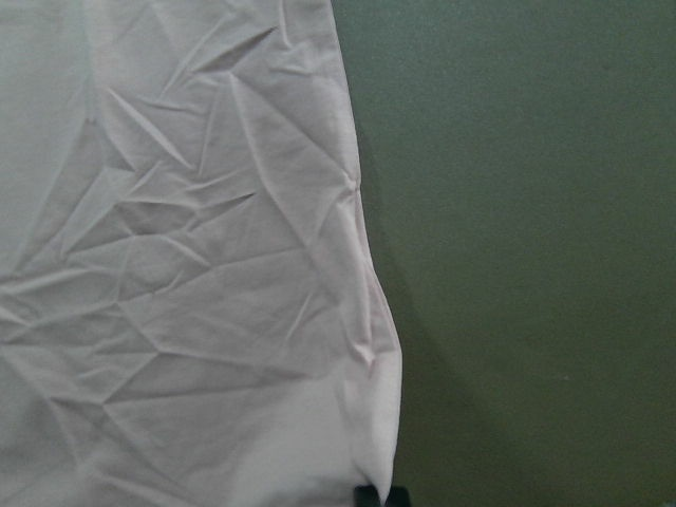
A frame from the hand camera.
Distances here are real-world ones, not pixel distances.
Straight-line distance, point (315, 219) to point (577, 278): 107 millimetres.
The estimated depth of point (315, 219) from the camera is 205 millimetres.
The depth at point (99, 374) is 206 millimetres.
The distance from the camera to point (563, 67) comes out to 203 millimetres.
